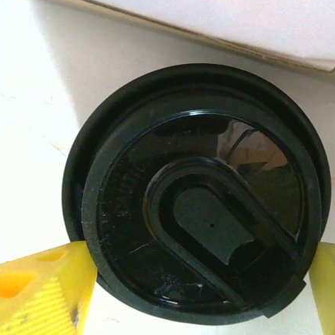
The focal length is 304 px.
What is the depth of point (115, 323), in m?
0.148
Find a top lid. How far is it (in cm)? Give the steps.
Pixel: (201, 212)
Edges: (70, 154), (321, 231)
Span in pixels = sqrt((321 - 70)^2 + (231 - 154)^2) = 263 px
Real span: about 8.0 cm
Depth = focal length * real span / span in pixels = 304 * 8.0 / 263 = 9.2 cm
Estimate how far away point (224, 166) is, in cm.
8.3
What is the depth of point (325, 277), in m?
0.084
